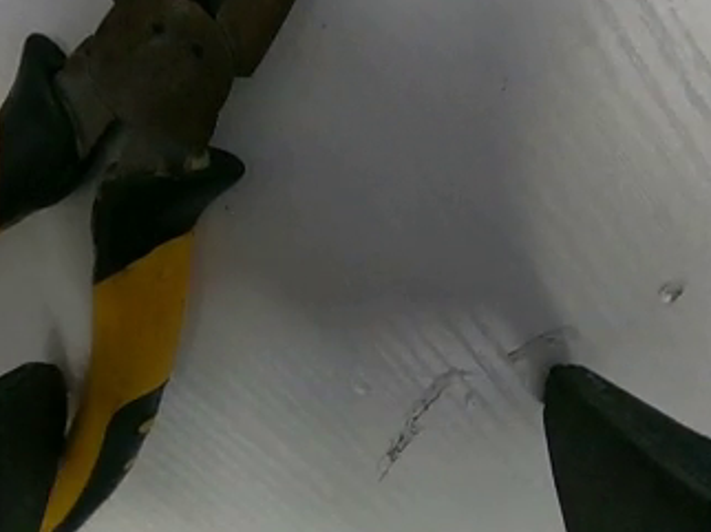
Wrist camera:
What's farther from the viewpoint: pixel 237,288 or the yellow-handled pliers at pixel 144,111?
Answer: pixel 237,288
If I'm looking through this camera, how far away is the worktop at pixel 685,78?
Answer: around 127 mm
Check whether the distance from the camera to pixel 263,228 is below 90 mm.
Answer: nope
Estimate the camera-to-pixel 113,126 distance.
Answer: around 118 mm
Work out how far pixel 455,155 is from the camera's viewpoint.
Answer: around 132 mm
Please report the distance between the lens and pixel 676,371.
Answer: around 150 mm
